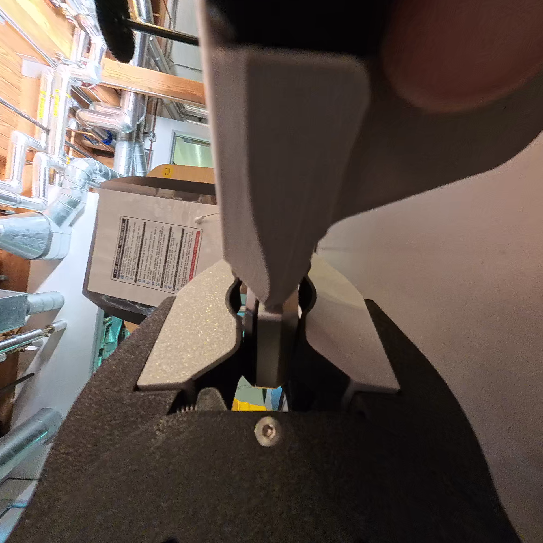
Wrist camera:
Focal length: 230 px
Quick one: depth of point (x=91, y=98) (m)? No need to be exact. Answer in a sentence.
The depth is 2.9 m.
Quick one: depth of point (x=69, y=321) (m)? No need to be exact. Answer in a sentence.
The depth is 2.6 m.
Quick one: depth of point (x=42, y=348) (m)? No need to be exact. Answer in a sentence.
The depth is 2.6 m.
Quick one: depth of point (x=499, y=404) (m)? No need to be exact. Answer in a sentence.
The depth is 0.1 m.
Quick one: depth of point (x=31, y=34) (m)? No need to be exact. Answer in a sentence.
The depth is 2.0 m.
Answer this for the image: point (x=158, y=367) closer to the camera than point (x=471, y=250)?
Yes.
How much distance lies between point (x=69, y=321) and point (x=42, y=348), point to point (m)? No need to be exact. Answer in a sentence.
It's about 0.4 m.
